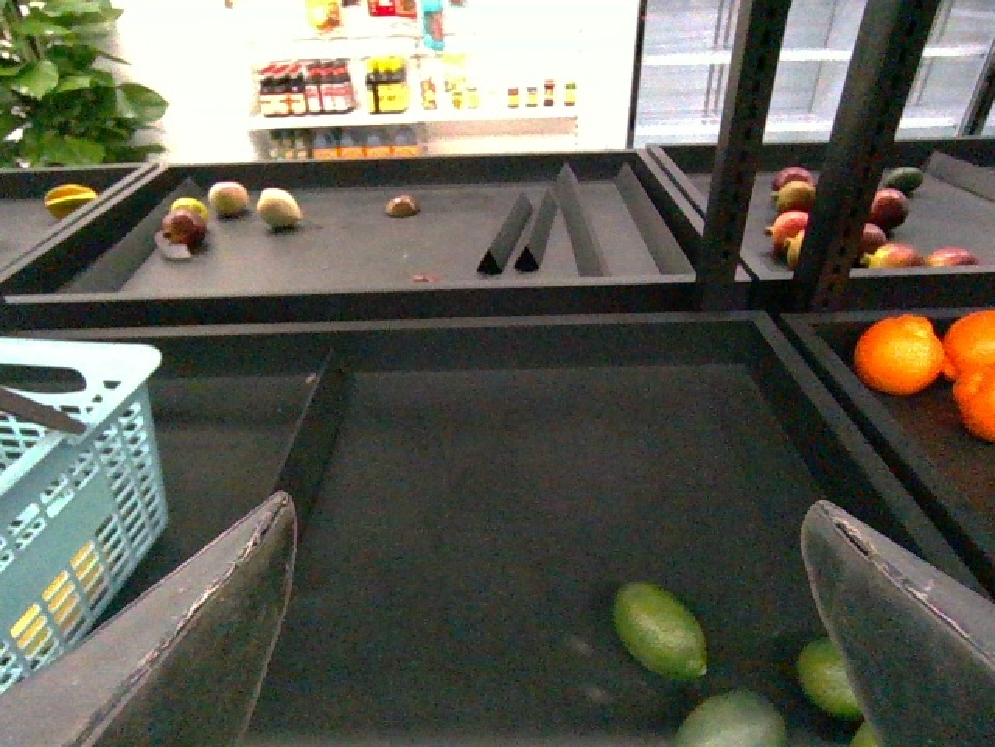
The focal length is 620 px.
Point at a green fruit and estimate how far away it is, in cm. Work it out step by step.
Location: (658, 629)
Edge pixels: (635, 658), (686, 607)
Size in the image = √((686 - 635)² + (658 - 607)²) = 72 px
Actual size ≈ 5.6 cm
Depth = focal length · actual size / size in the image = 620 · 5.6 / 72 = 48.2 cm
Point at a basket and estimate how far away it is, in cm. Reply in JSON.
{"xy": [81, 497], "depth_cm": 47.5}
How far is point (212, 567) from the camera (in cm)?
7.8
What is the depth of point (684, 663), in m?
0.468
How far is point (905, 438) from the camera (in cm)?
62.0
